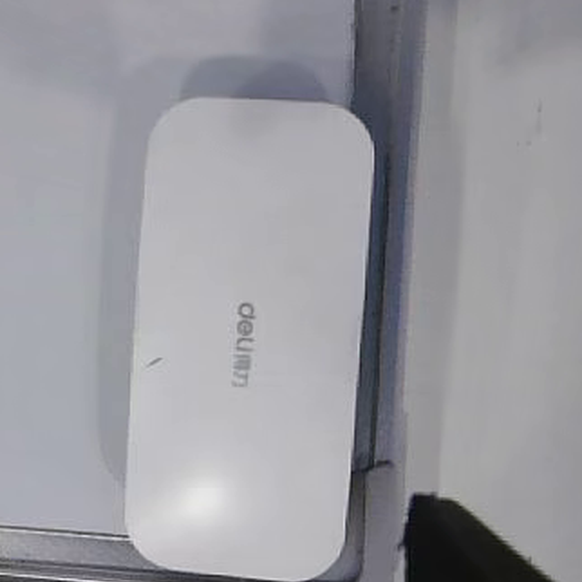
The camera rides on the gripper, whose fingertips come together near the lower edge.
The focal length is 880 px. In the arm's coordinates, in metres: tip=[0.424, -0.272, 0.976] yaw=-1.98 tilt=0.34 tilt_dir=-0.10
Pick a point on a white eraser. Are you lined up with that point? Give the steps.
White eraser: at (248, 338)
Going straight down, the gripper lands at: (232, 414)
Error right in the image ≈ 0.004 m
Error up in the image ≈ 0.020 m
Image right, in the arm's axes = (cos(yaw), sin(yaw)) = (cos(-1.98), sin(-1.98)) = (-0.398, -0.917)
Image up, in the arm's axes = (-sin(yaw), cos(yaw)) = (0.917, -0.398)
Move = error right × image right + error up × image up = 0.004 × (-0.398, -0.917) + 0.020 × (0.917, -0.398) = (0.017, -0.012) m
Target = tip + move = (0.424, -0.272) + (0.017, -0.012) = (0.441, -0.284) m
Length of the move = √(0.017² + (-0.012)²) = 0.021 m
Lined up (within 0.02 m)? 0.021 ≥ 0.02, so no
